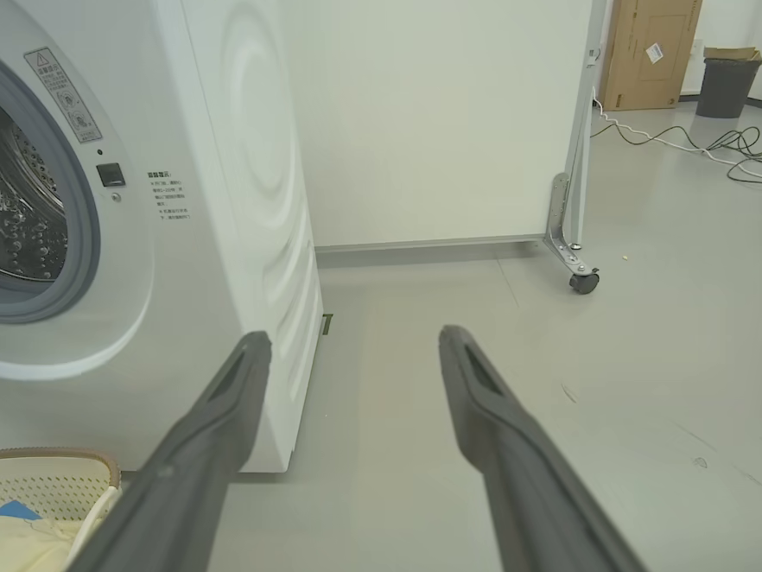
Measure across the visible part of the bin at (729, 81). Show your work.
Real span ≈ 22.4 cm
Edges: (703, 78), (750, 85)
Apparent span = √((750 - 703)² + (85 - 78)²) = 48 px
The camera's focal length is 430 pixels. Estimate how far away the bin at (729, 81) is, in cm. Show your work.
Depth = focal length × real span / apparent span = 430 × 22.4 / 48 = 200.7 cm
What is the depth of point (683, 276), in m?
0.987
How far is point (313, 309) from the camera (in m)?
0.858
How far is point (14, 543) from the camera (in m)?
0.466
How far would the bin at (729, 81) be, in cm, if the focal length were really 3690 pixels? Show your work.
Depth = focal length × real span / apparent span = 3690 × 22.4 / 48 = 1722.0 cm
